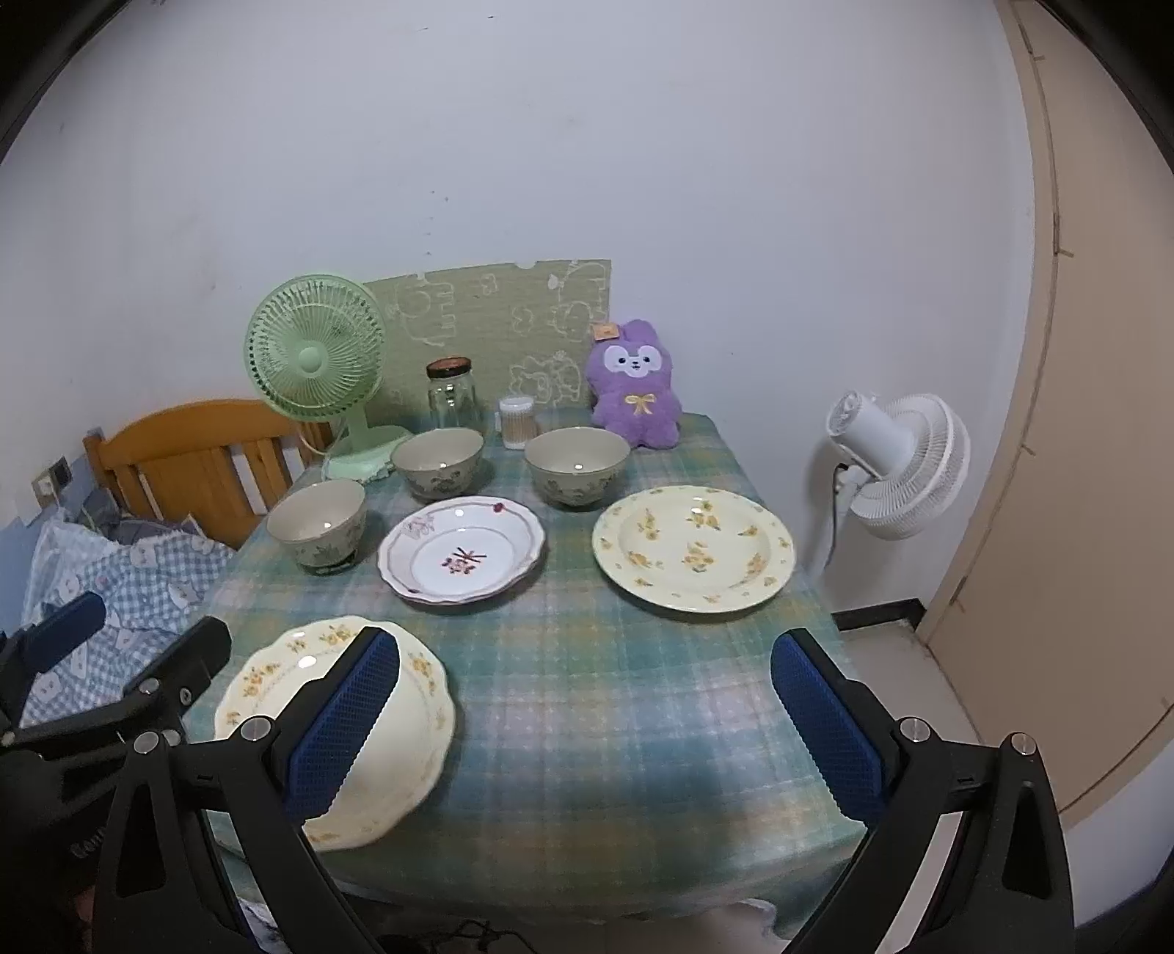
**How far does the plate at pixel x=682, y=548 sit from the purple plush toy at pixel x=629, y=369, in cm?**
Approximately 31.4 cm.

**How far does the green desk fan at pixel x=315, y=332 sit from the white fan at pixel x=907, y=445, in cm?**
Approximately 91.9 cm.

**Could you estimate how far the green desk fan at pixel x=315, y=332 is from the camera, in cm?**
Approximately 47.5 cm.

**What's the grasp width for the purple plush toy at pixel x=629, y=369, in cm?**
Approximately 11.6 cm.

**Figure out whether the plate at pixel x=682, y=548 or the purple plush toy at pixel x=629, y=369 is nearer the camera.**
The plate.

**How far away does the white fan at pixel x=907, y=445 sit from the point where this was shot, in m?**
Approximately 0.631 m.

